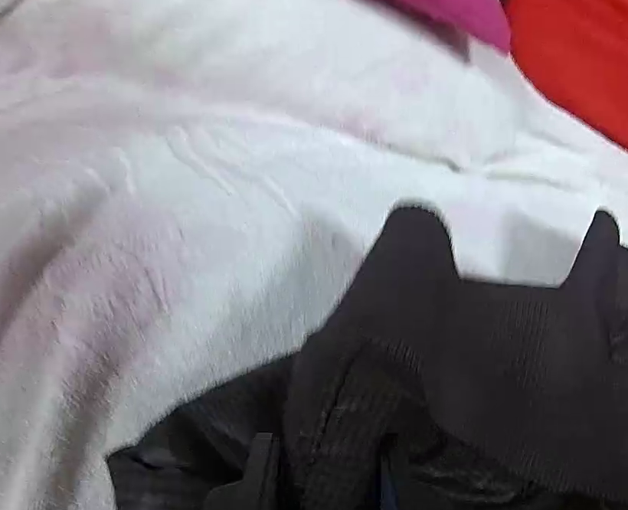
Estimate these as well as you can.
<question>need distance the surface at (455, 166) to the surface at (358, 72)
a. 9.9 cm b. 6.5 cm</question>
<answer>a</answer>
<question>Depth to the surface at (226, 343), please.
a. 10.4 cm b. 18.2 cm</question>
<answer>b</answer>
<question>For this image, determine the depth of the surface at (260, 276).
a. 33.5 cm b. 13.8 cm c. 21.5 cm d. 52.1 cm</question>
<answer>c</answer>
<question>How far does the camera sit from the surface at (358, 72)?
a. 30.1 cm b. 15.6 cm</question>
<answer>a</answer>
